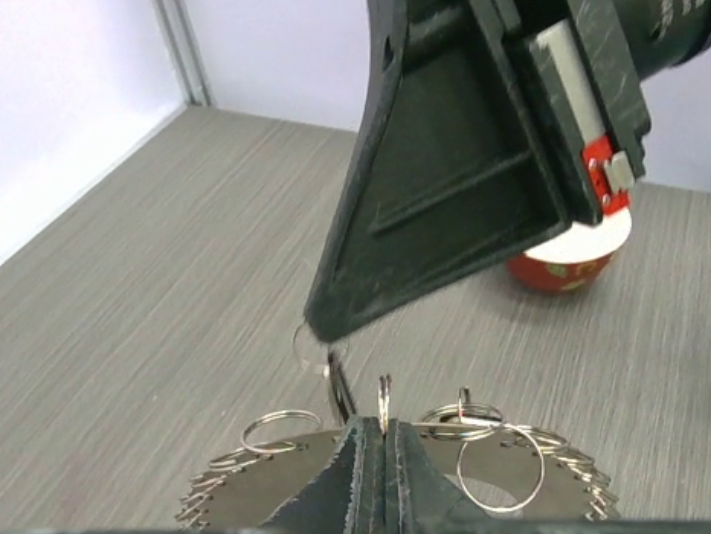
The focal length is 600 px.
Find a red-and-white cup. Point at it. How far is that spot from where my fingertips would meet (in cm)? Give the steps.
Where the fingertips would meet: at (383, 432), depth ≈ 14.9 cm
Red-and-white cup: at (566, 263), depth ≈ 46.8 cm
Ahead = object depth − fingertip depth = 46.8 − 14.9 = 31.9 cm
Right of the fingertips ≈ 13.6 cm
Down from the fingertips ≈ -9.3 cm
Straight-line distance = √(ahead² + right² + down²) = √(31.9² + 13.6² + (-9.3)²) = 35.9 cm
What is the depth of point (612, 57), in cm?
14.0
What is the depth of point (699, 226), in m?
0.580
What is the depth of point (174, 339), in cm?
52.8
